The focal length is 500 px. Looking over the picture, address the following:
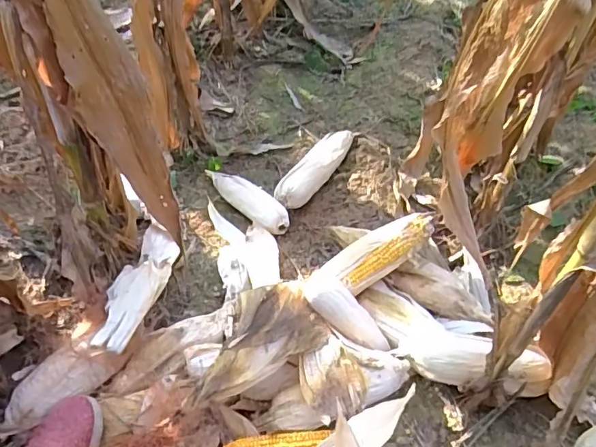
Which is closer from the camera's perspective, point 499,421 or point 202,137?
point 499,421

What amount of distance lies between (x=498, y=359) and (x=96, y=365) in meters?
0.57

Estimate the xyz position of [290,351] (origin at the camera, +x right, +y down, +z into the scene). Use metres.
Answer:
(-0.011, 0.174, 0.686)

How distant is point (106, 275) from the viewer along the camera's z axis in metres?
0.89

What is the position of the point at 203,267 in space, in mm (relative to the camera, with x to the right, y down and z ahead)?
(-175, 82, 935)

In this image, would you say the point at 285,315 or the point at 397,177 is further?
the point at 397,177

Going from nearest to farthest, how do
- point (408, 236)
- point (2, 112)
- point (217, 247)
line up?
point (408, 236) → point (217, 247) → point (2, 112)

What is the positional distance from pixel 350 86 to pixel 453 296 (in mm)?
766

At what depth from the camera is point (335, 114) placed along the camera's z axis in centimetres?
131.2

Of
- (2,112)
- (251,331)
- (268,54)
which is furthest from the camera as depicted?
(268,54)

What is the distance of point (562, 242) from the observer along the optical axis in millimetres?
524

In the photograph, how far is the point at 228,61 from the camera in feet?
4.71

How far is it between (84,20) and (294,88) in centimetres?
86.0

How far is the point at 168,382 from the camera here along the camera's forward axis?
28.76 inches

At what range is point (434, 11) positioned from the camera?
1830mm

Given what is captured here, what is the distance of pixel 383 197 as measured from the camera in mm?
1026

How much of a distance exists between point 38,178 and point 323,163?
1.931 feet

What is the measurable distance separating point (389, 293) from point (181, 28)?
2.176 ft

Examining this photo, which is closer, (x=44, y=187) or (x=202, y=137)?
(x=44, y=187)

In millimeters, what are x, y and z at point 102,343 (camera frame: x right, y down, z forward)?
(-283, 174, 728)

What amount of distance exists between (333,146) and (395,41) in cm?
69.0

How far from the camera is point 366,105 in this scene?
132.7cm

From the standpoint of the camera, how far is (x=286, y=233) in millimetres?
991
